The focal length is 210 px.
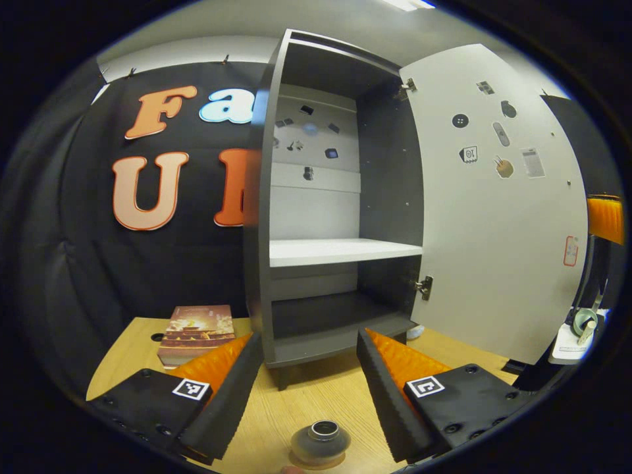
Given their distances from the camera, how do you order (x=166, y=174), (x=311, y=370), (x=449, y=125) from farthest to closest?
1. (x=166, y=174)
2. (x=311, y=370)
3. (x=449, y=125)

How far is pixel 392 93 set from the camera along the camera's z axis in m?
0.467

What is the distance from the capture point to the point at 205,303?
65.8 centimetres

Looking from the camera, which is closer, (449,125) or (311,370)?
(449,125)

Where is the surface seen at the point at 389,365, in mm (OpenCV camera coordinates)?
(43, 83, 93)

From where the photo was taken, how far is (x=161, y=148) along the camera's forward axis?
542 mm

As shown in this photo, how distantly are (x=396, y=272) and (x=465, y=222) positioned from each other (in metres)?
0.237

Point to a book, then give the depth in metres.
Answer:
(196, 332), 0.354 metres

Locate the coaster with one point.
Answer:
(327, 466)

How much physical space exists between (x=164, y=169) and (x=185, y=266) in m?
0.404

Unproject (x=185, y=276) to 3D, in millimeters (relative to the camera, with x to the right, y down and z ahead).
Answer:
(-463, 161, 626)

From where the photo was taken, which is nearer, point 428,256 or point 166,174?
point 428,256

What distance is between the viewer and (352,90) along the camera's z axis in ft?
1.882

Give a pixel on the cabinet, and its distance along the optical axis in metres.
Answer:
(334, 217), 0.649 metres

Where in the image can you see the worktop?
(308, 401)

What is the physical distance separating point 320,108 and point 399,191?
1.424 feet

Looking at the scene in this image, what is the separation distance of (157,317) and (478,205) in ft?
3.447

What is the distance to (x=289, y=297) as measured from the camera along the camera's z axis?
1.951ft

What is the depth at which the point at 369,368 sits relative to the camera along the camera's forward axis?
10.1cm

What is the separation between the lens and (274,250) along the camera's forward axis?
1.217 ft

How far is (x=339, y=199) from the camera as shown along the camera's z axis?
646 mm
